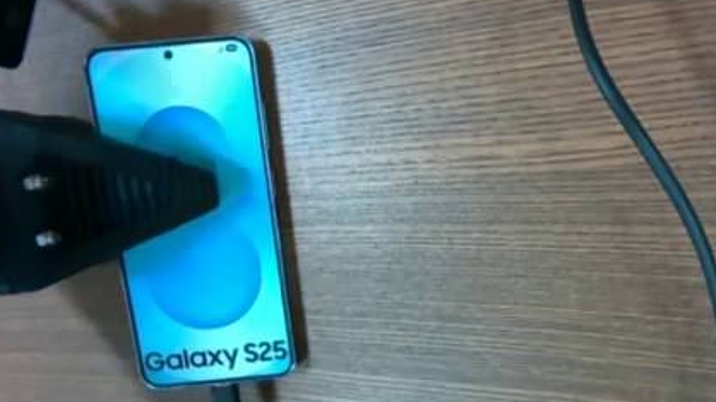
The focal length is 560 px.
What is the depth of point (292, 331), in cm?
24.6
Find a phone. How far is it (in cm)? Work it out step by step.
Location: (173, 89)
Opposite edges: (167, 41), (220, 381)
Apparent size = √((220 − 167)² + (381 − 41)²) = 344 px
Physical size ≈ 14.5 cm
Depth = focal length × physical size / apparent size = 560 × 14.5 / 344 = 23.6 cm
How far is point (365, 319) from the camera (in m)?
0.237
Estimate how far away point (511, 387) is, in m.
0.219
